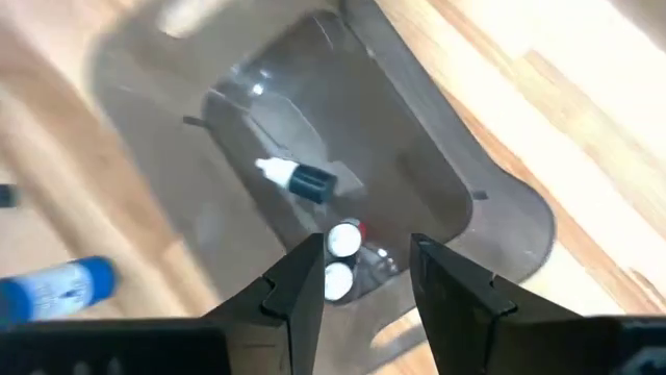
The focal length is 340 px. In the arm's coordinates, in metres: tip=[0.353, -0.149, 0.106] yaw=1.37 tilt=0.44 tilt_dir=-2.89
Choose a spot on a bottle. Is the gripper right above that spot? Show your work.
Bottle: at (43, 295)
Going straight down, the gripper lands at: (389, 223)
Error right in the picture ≈ -0.202 m
Error up in the picture ≈ -0.042 m
Picture right, in the arm's axes = (cos(yaw), sin(yaw)) = (cos(1.37), sin(1.37)) = (0.199, 0.980)
Picture up, in the arm's axes = (-sin(yaw), cos(yaw)) = (-0.980, 0.199)
Move = error right × picture right + error up × picture up = -0.202 × (0.199, 0.980) + (-0.042) × (-0.980, 0.199) = (0.001, -0.206) m
New position = tip + move = (0.353, -0.149) + (0.001, -0.206) = (0.354, -0.355) m
Length of the move = √(0.001² + (-0.206)²) = 0.206 m
Lined up (within 0.02 m)? 0.206 ≥ 0.02, so no
